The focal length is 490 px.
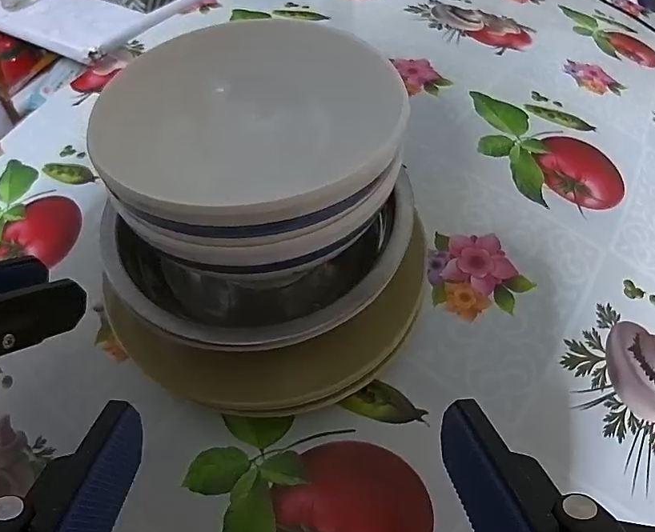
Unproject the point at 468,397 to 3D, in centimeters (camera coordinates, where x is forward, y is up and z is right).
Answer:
(20.8, -5.8, 6.3)

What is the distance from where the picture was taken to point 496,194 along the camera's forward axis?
10.92 inches

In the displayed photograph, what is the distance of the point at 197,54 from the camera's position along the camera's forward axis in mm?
180

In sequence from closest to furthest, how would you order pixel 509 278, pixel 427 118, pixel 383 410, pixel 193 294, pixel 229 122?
pixel 229 122, pixel 193 294, pixel 383 410, pixel 509 278, pixel 427 118

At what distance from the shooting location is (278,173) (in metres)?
0.139

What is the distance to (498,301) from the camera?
0.236 metres

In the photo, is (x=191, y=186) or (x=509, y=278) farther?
(x=509, y=278)

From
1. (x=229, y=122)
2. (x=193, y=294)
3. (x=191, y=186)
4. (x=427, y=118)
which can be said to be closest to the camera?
(x=191, y=186)

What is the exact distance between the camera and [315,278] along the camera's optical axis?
0.174m

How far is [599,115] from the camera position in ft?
1.072

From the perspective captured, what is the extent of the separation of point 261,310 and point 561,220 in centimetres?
19.1

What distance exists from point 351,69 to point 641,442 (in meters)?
0.210

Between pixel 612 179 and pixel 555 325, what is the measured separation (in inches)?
5.09

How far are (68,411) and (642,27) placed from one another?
0.650 m

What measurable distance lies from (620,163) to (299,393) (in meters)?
0.273

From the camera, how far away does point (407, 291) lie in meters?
0.204

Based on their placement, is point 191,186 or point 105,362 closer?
point 191,186

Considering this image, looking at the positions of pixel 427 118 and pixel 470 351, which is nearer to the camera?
pixel 470 351

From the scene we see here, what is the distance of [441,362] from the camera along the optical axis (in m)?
0.218

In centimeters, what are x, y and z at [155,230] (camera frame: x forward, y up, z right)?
(14.3, 1.1, -5.2)

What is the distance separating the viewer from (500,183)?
0.927 ft

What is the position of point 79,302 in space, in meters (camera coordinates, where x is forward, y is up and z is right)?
(0.157, -0.013, -0.087)

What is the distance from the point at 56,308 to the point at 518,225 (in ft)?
0.765
